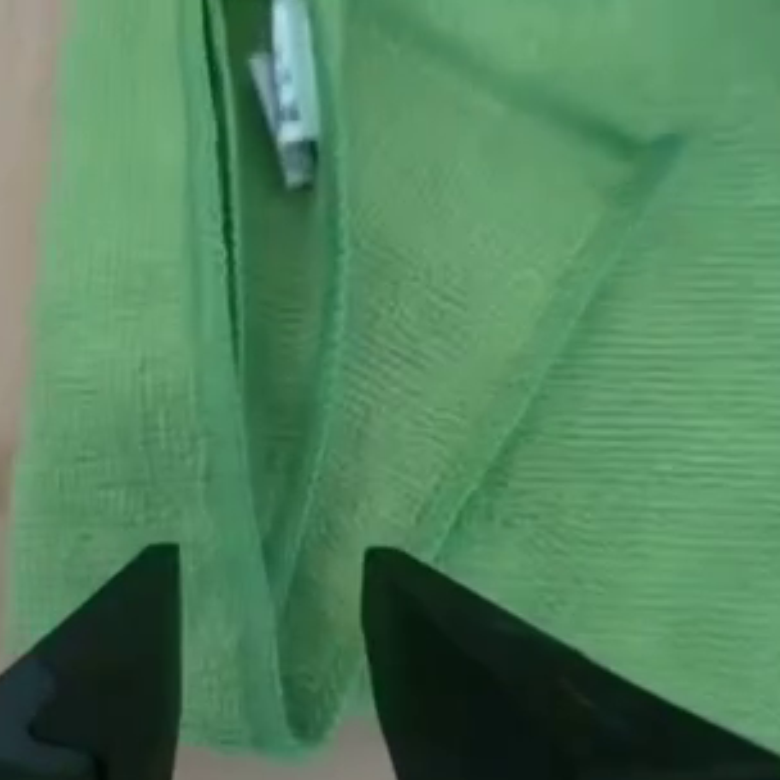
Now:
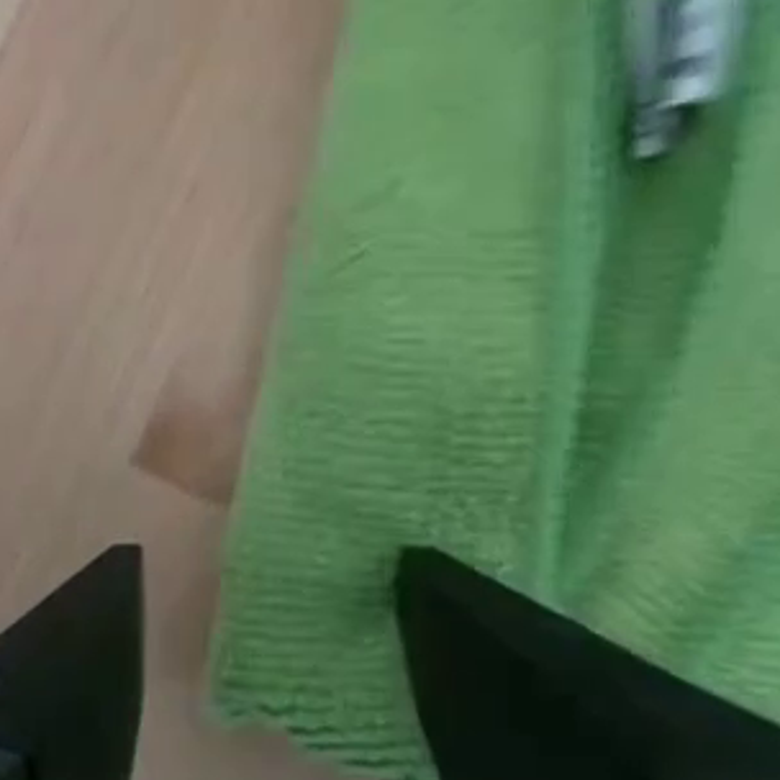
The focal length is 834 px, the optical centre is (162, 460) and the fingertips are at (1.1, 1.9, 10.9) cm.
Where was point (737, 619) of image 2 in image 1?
[441, 559]
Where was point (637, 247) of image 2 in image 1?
[305, 260]
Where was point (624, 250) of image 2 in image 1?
[294, 266]
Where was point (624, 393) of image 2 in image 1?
[305, 383]
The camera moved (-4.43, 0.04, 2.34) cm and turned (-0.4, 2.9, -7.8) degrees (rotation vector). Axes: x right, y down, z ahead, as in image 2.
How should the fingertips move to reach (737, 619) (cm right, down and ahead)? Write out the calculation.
Match in image 1: (441, 559)
Lens distortion: small
Corrected for the turn = (441, 559) rotated by (0.4, -2.9, 7.8) degrees = (379, 585)
Disparity in x = 379 − 737 = -358 px
Pixels from centre = 379 − 162 = 217 px
Depth = (focal length × move right − pixels from centre × move ahead) ÷ disparity = (834 × (-4.43) − 217 × 2.34) ÷ (-358) = (-3694.62 − 507.78) ÷ (-358) = -4202.4 ÷ (-358) = 11.7 cm
Right of the camera ≈ 8.2 cm
Down from the camera ≈ 2.3 cm
Offset = (right, down, depth) − fingertips = (8.2, 2.3, 11.7) − (1.1, 1.9, 10.9) = (7.1, 0.4, 0.8) cm
If I closed now, would that point be between the fingertips? no
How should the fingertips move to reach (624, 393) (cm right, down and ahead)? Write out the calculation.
Match in image 1: (305, 383)
Lens distortion: small
Corrected for the turn = (305, 383) rotated by (0.4, -2.9, 7.8) degrees = (272, 395)
Disparity in x = 272 − 624 = -352 px
Pixels from centre = 272 − 162 = 110 px
Depth = (focal length × move right − pixels from centre × move ahead) ÷ disparity = (834 × (-4.43) − 110 × 2.34) ÷ (-352) = (-3694.62 − 257.4) ÷ (-352) = -3952.02 ÷ (-352) = 11.2 cm
Right of the camera = (x − centre x) × depth ÷ focal length = (624 − 162) × 11.2 ÷ 834 = 6.2 cm
Down from the camera = (y − centre y) × depth ÷ focal length = (393 − 460) × 11.2 ÷ 834 = -0.9 cm
Offset = (right, down, depth) − fingertips = (6.2, -0.9, 11.2) − (1.1, 1.9, 10.9) = (5.1, -2.8, 0.3) cm
If I closed now, would that point be between the fingertips? no
